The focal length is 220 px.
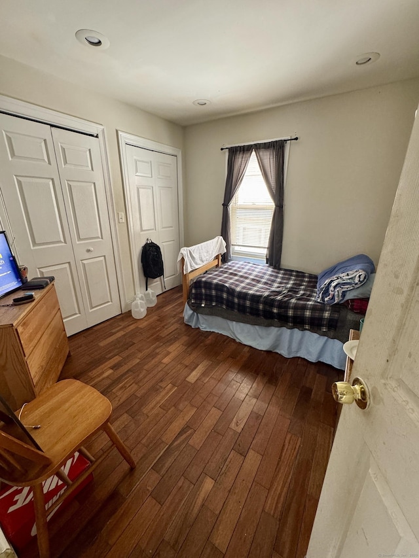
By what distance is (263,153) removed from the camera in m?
2.84

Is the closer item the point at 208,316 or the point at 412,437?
the point at 412,437

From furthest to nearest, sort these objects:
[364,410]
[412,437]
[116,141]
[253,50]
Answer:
[116,141] → [253,50] → [364,410] → [412,437]

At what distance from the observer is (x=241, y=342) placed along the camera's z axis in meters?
2.31

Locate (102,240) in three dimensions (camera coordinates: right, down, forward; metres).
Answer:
(-1.26, -0.45, 2.58)

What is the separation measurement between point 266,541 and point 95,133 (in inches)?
133

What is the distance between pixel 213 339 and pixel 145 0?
8.36ft

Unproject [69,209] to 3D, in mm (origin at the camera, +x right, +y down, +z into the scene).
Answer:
(-1439, -718, 2248)

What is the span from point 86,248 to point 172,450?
2118mm

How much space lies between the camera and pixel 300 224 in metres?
2.86

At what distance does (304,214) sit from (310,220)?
0.37 feet

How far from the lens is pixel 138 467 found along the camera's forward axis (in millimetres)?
1237

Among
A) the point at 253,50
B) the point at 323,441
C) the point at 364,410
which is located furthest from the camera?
the point at 253,50

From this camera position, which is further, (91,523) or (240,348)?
(240,348)

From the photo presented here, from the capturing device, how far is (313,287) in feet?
7.98

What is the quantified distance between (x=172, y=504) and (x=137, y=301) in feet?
6.83

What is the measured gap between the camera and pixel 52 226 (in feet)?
7.05

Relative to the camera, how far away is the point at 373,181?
7.79 feet

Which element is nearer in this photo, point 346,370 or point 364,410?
point 364,410

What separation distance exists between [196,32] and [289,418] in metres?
2.72

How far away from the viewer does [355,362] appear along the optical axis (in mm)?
565

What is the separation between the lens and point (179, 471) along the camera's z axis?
122 cm

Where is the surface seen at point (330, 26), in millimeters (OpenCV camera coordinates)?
(798, -1660, 1441)
